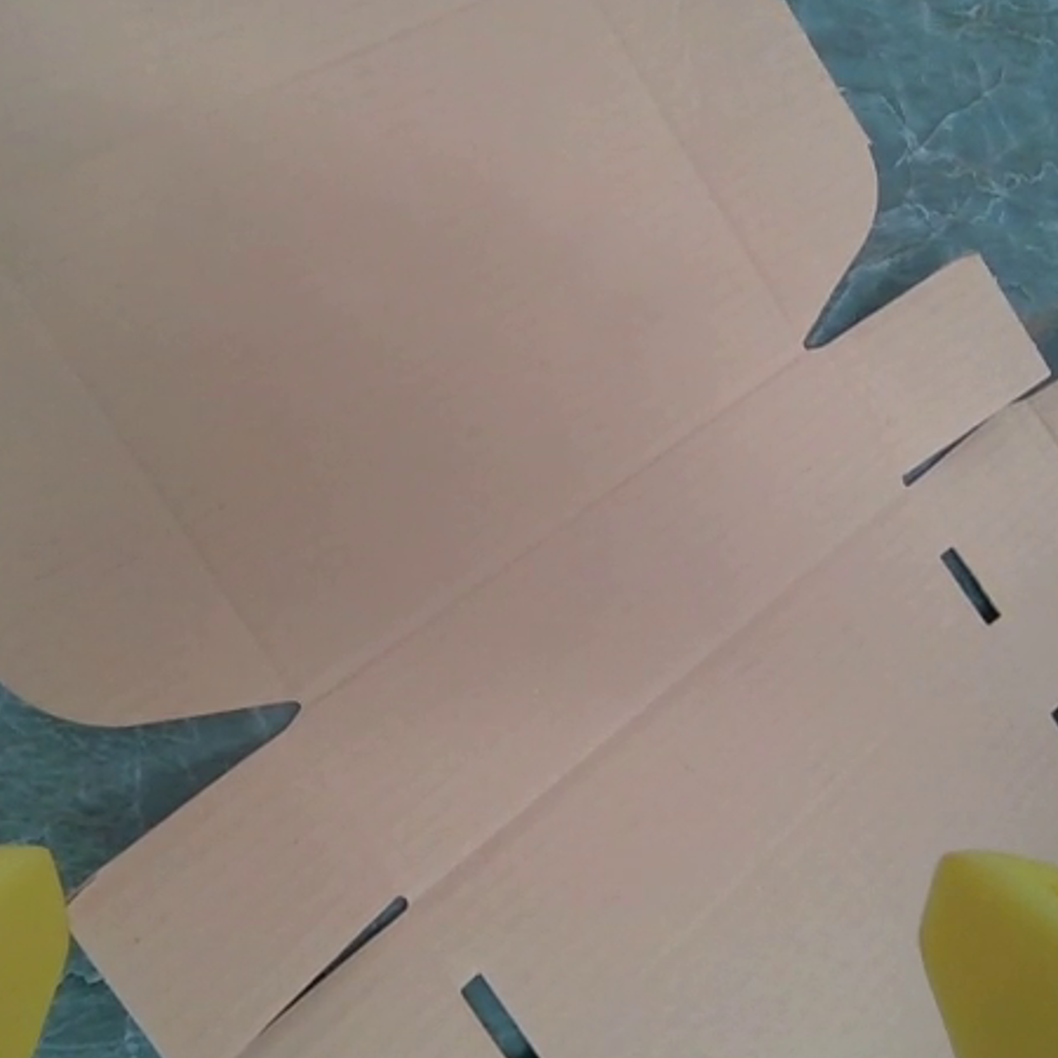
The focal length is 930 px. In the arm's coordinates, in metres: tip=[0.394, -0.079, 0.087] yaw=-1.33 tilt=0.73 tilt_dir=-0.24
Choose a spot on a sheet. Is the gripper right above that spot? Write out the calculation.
Sheet: at (447, 454)
Spot straight below the gripper: (335, 821)
Error right in the picture: about 0.021 m
Error up in the picture: about 0.068 m
Picture right, in the arm's axes = (cos(yaw), sin(yaw)) = (cos(-1.33), sin(-1.33)) = (0.238, -0.971)
Picture up, in the arm's axes = (-sin(yaw), cos(yaw)) = (0.971, 0.238)
Move = error right * picture right + error up * picture up = 0.021 * (0.238, -0.971) + 0.068 * (0.971, 0.238) = (0.071, -0.004) m
Goal = tip + move = (0.394, -0.079) + (0.071, -0.004) = (0.465, -0.083) m
Distance to move = sqrt(0.071^2 + (-0.004)^2) = 0.071 m
Lined up (within 0.02 m)? 0.071 >= 0.02, so no
